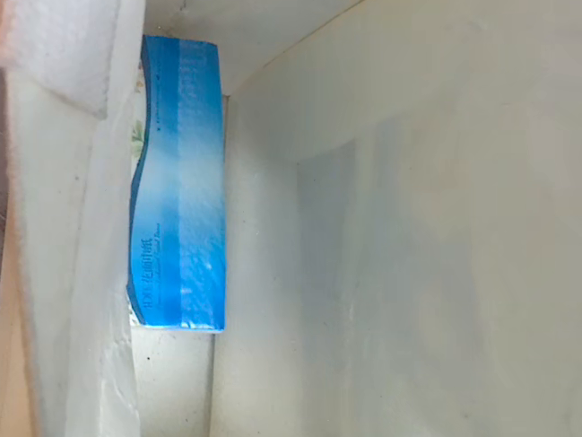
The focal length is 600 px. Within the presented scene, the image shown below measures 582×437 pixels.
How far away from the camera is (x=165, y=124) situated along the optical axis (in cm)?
32.5

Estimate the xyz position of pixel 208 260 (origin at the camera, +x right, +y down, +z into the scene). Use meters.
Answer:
(-0.043, 0.021, 0.328)

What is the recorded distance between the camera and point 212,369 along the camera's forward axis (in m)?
0.367

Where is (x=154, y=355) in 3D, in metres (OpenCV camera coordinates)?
(-0.077, 0.074, 0.355)

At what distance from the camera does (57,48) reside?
0.091 m

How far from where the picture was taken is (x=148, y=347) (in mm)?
354

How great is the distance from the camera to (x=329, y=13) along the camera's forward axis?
305 mm

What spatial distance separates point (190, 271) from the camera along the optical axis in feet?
1.059

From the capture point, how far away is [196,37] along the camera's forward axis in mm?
332

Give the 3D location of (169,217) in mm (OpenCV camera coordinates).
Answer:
(-63, 0, 321)

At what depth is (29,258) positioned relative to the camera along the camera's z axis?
3.32 inches

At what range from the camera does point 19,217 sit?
3.32 inches
